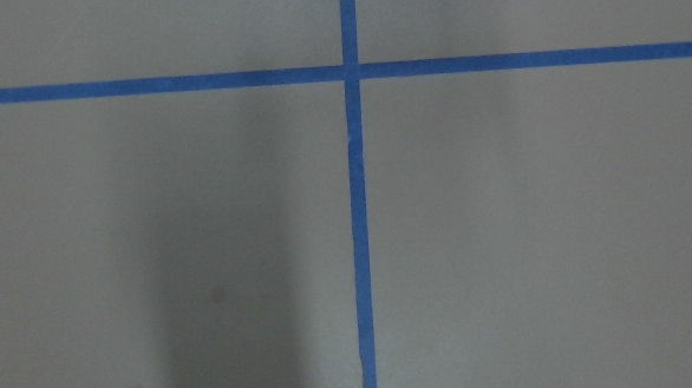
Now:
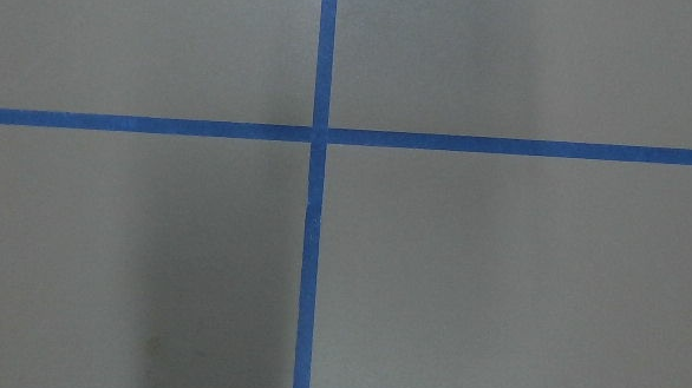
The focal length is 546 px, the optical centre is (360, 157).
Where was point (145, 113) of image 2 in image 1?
[178, 71]
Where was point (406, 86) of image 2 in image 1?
[431, 13]
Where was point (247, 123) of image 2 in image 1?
[279, 69]
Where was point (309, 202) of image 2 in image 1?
[350, 138]
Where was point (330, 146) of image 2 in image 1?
[362, 82]
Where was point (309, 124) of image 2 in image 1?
[340, 62]
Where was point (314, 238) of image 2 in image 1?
[359, 173]
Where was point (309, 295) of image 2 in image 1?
[361, 227]
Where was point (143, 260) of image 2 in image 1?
[197, 213]
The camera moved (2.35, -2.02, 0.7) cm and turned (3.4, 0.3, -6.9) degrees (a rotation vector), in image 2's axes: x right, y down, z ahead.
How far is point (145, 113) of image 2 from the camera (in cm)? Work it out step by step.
Match in image 1: (178, 71)
Lens distortion: small
With the camera's turn undone = (178, 71) rotated by (-3.4, -0.3, 6.9) degrees = (186, 83)
Shift in x = 186 - 145 = 41 px
Pixels from centre = 186 - 360 = -174 px
Depth = (focal length × move right - pixels from centre × move ahead) / shift = (546 × 2.35 - (-174) × 0.7) / 41 = (1283.1 - (-121.8)) / 41 = 1404.9 / 41 = 34.3 cm
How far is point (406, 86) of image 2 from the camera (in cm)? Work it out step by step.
Match in image 1: (431, 13)
Lens distortion: small
With the camera's turn undone = (431, 13) rotated by (-3.4, -0.3, 6.9) degrees = (442, 56)
Shift in x = 442 - 406 = 36 px
Pixels from centre = 442 - 360 = 82 px
Depth = (focal length × move right - pixels from centre × move ahead) / shift = (546 × 2.35 - 82 × 0.7) / 36 = (1283.1 - 57.4) / 36 = 1225.7 / 36 = 34.0 cm
